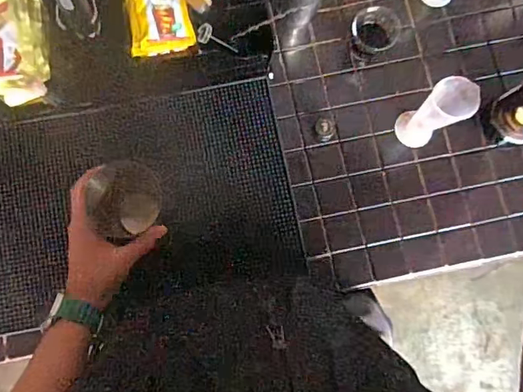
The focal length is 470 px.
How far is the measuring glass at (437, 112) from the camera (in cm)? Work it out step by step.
Edge pixels: (395, 135), (478, 85)
Real size ≈ 12.6 cm
Size in the image = √((478 - 395)² + (135 - 85)²) = 97 px
Distance = focal length · real size / size in the image = 470 · 12.6 / 97 = 61.1 cm
